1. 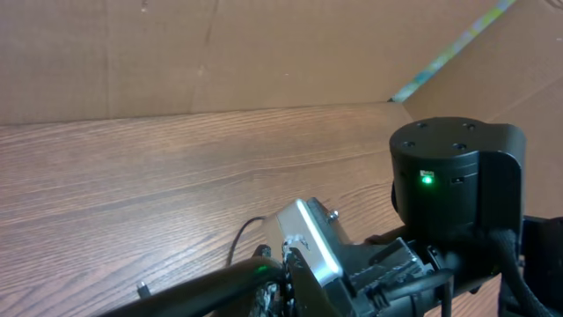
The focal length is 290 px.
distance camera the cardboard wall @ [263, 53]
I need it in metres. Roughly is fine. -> 0.54m
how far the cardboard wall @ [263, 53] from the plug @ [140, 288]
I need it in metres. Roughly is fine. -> 0.44m
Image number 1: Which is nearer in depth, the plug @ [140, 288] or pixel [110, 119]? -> the plug @ [140, 288]
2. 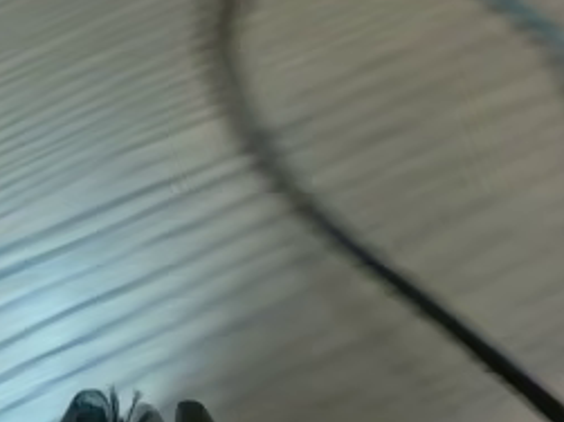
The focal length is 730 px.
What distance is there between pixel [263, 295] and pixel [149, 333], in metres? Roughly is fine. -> 0.04m
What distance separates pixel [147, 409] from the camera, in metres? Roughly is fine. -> 0.22m
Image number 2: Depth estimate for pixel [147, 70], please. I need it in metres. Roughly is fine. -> 0.25m
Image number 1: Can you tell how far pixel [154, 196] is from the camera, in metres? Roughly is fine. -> 0.48m
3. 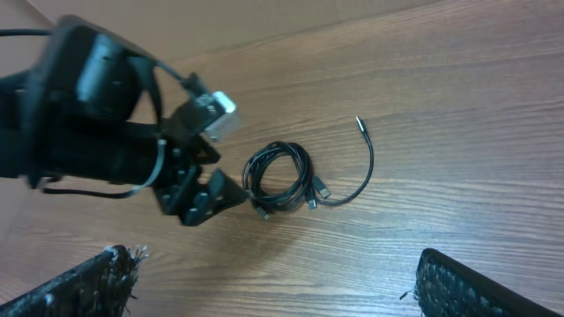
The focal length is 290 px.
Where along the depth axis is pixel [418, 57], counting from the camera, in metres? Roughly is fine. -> 0.51m
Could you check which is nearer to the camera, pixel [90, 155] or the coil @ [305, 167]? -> pixel [90, 155]
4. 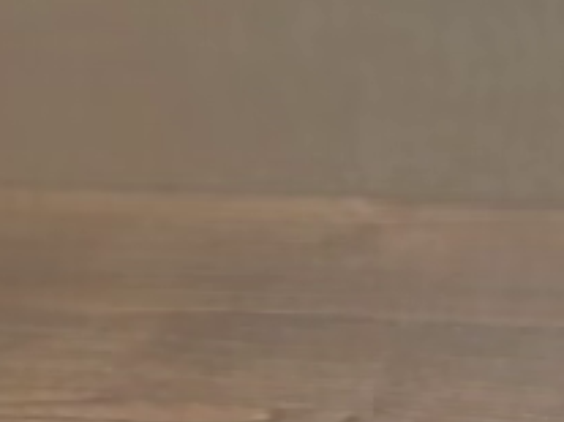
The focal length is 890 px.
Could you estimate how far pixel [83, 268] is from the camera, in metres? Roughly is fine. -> 0.55m
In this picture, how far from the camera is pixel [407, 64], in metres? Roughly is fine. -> 0.59m
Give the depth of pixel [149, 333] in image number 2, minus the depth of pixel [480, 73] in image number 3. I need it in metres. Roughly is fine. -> -0.22m
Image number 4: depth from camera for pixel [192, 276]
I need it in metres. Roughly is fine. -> 0.53m
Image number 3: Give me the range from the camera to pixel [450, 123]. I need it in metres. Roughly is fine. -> 0.43m
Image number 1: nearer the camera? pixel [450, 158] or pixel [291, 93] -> pixel [450, 158]
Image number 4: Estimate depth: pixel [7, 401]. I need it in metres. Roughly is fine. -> 0.42m
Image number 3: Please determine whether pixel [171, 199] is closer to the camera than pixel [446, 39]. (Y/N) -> Y
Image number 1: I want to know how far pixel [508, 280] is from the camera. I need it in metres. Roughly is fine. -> 0.16m
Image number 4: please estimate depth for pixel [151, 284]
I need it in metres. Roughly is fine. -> 0.52m
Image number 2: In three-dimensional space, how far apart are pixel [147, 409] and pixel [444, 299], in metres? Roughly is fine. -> 0.10m
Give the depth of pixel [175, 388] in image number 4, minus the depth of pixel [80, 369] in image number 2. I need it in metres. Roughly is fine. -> 0.20m
